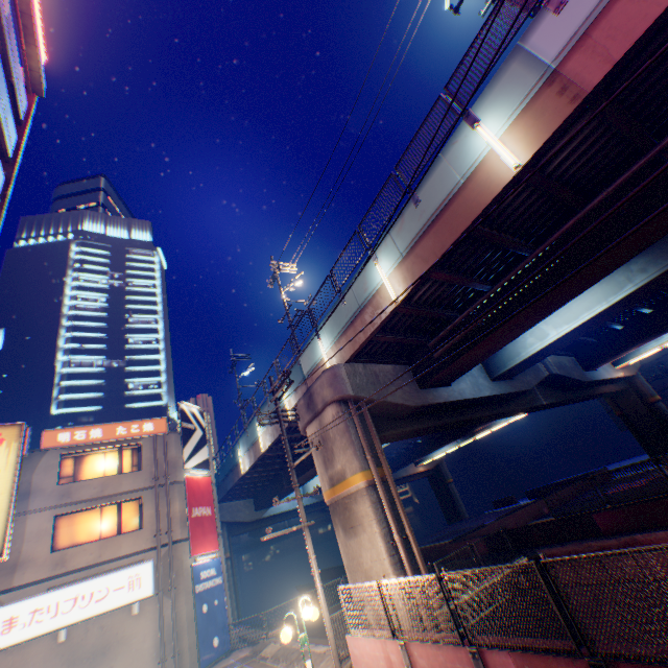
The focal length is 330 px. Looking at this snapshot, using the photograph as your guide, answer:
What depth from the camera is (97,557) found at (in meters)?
16.0

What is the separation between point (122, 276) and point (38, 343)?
55.7ft

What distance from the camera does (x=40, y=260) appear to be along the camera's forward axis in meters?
52.6

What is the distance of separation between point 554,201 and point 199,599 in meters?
23.3

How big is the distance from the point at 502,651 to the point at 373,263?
10638 millimetres

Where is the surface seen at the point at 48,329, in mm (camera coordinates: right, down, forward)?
(-40437, -665, 47312)

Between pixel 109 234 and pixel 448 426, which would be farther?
pixel 109 234

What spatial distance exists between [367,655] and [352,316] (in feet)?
34.3

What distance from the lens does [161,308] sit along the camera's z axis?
57.4 meters

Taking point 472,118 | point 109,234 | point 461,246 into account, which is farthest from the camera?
point 109,234

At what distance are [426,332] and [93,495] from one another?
18654mm

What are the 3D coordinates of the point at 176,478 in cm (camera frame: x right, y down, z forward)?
(-911, 839, 1938)

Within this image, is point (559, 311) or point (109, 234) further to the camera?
point (109, 234)

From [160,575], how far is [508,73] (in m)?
23.7

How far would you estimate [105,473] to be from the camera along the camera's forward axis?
18.5 m

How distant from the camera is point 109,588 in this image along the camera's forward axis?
607 inches

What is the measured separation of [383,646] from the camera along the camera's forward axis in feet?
27.9

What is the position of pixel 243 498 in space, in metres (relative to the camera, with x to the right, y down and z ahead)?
(-9.00, 16.40, 33.31)

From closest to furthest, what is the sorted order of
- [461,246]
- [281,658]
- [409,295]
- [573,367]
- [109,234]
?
[461,246] → [409,295] → [281,658] → [573,367] → [109,234]

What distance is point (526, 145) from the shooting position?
7.80 m

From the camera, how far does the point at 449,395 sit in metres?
15.8

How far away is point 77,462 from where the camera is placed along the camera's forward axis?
18.2m

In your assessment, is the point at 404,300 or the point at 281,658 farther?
the point at 281,658
